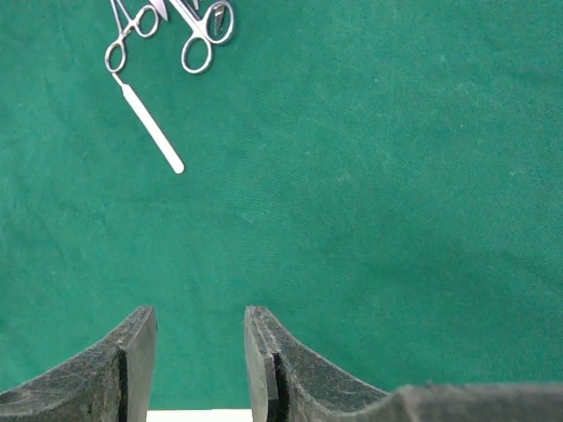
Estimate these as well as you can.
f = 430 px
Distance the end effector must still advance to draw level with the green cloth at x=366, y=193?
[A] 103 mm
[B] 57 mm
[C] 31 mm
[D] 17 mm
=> A
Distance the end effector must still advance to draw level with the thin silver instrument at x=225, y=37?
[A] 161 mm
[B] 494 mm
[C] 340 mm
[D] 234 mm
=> D
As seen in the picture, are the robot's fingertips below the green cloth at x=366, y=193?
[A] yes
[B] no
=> A
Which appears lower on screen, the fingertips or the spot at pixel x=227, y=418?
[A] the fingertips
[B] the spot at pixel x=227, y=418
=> B
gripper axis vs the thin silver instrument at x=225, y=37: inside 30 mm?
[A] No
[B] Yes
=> B
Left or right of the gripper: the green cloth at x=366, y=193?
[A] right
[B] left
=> A
